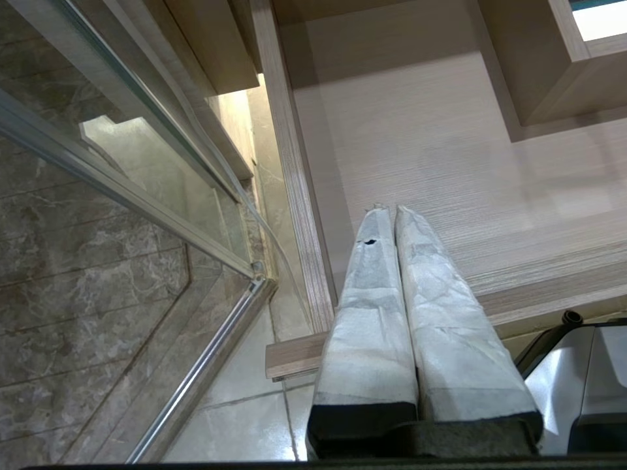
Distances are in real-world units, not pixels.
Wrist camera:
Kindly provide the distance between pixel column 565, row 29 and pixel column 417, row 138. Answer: about 173 mm
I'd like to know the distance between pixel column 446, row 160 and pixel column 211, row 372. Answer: about 464 mm
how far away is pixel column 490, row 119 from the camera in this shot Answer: about 466 mm
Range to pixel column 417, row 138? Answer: about 469 mm
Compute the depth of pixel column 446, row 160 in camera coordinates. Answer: about 459 mm
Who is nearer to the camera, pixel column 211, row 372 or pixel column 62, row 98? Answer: pixel column 62, row 98
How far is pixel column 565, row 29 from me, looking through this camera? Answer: about 353 mm
